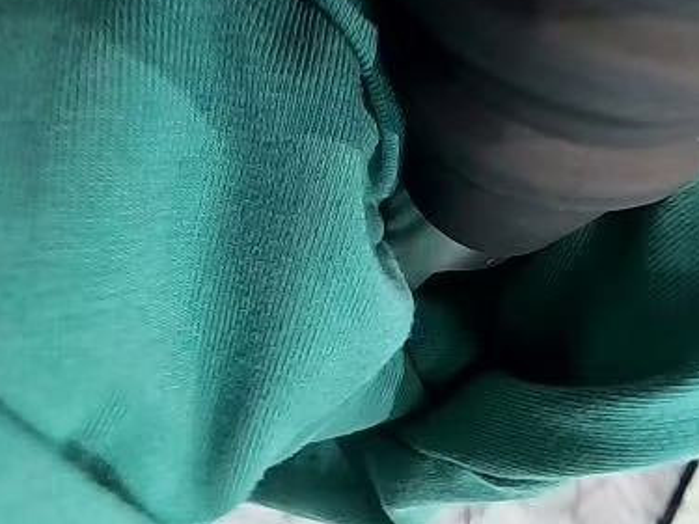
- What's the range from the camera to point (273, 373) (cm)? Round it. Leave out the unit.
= 7
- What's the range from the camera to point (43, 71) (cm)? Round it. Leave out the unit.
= 6
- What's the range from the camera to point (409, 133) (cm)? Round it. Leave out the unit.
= 7
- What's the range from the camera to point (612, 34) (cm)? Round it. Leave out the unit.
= 6
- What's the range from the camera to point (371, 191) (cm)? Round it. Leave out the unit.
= 7
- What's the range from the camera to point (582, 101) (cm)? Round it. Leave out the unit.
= 6
